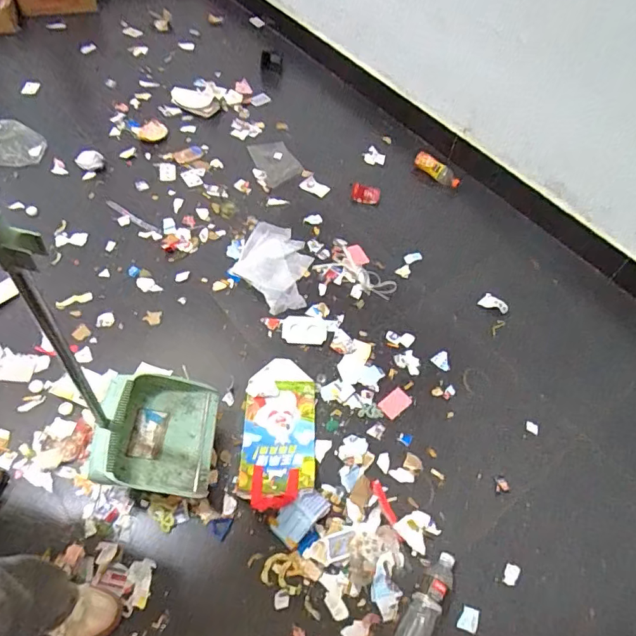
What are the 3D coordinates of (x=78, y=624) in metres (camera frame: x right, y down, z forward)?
(-0.470, 0.601, 0.945)

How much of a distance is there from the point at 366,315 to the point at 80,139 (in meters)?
1.491

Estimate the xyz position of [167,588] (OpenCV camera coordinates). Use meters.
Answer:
(-0.332, 0.596, 1.063)

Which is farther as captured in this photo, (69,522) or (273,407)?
(273,407)

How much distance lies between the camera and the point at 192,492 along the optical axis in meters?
1.065

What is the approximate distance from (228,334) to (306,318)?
239 mm

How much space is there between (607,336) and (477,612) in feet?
3.171

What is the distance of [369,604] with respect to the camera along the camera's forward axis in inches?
41.54

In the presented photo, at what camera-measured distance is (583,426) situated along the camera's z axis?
4.480 ft

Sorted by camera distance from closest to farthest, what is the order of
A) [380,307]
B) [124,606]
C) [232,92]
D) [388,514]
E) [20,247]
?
1. [20,247]
2. [124,606]
3. [388,514]
4. [380,307]
5. [232,92]

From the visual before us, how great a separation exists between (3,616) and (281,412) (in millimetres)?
697

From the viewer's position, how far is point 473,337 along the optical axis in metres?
1.495

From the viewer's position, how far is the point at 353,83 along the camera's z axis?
2141 millimetres

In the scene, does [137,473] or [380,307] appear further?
[380,307]

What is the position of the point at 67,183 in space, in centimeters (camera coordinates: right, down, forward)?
(-93.0, -50.0, 178.8)

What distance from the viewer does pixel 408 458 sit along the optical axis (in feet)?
4.123

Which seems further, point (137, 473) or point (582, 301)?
point (582, 301)

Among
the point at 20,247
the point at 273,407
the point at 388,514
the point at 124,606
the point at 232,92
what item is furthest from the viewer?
the point at 232,92

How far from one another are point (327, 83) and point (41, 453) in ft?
6.309

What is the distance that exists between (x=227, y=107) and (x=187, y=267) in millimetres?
977

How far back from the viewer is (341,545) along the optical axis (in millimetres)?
1110

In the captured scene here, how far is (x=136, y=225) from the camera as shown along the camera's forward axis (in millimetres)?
1672

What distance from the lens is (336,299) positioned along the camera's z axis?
1.530 metres
